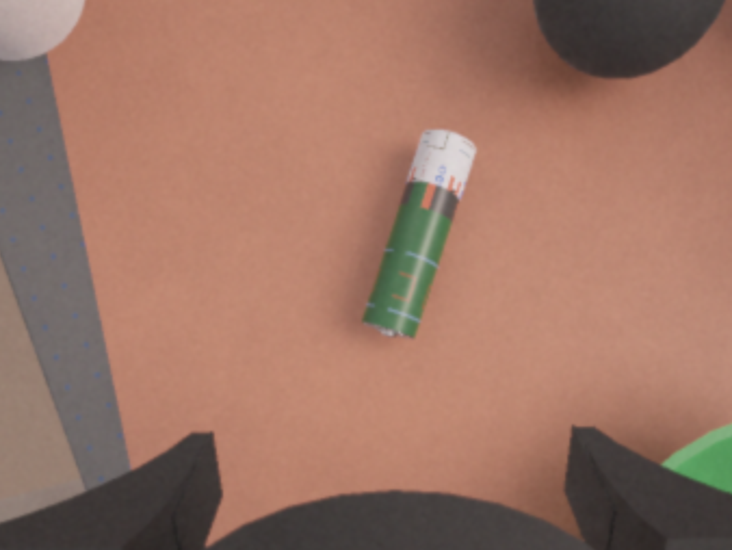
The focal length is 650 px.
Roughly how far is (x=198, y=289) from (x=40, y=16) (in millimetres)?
101

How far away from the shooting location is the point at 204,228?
0.741 feet

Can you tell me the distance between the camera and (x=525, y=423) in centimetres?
20.7

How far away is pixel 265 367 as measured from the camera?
216 mm

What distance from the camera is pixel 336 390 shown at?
213 mm

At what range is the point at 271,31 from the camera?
23.7 centimetres

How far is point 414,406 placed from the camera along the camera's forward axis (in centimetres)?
21.1

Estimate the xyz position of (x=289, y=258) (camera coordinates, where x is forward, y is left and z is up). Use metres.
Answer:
(0.222, 0.026, 0.005)

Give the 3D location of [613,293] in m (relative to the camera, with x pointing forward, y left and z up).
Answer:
(0.213, -0.083, -0.007)

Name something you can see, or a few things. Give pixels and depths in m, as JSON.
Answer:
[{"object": "battery", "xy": [419, 234], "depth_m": 0.202}]

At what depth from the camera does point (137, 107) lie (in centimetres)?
23.5

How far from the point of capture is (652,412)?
0.20m
